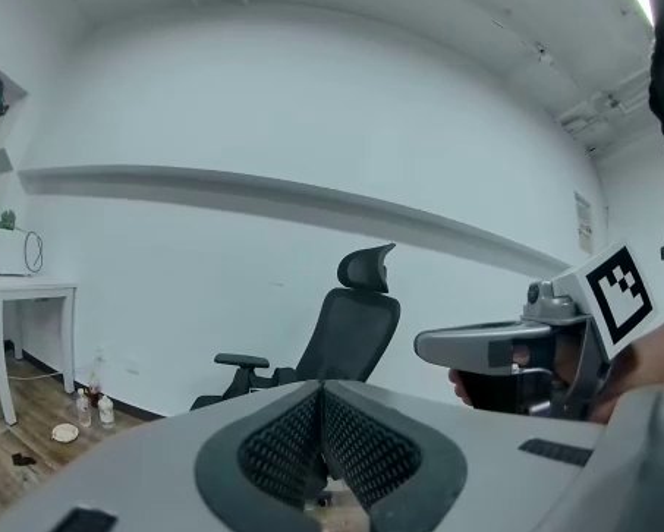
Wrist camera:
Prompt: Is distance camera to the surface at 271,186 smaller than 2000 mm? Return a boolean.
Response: true

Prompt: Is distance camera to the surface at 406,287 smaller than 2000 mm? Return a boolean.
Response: true

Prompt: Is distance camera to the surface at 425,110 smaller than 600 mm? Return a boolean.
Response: false

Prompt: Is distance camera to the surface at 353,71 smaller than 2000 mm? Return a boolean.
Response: true

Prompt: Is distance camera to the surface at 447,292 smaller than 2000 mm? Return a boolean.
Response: true

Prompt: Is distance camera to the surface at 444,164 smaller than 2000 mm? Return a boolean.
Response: true

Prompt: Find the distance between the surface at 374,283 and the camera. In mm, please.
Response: ~700 mm

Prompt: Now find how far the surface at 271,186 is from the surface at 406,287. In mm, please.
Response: ~915 mm

